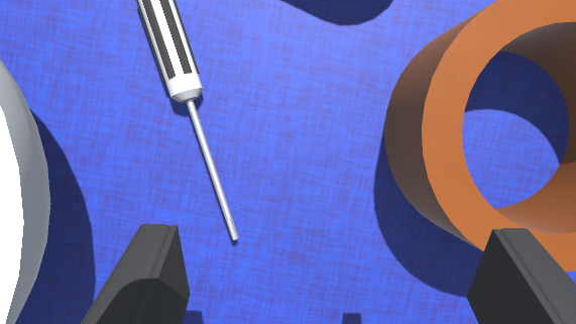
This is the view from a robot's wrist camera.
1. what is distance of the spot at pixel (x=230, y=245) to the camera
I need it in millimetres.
188
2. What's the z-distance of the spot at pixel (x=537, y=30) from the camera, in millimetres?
147
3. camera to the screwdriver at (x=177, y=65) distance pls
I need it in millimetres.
166
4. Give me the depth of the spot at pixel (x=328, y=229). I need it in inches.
7
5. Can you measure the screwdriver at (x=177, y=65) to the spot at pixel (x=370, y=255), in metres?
0.13
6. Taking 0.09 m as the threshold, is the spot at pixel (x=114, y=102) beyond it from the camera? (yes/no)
Yes
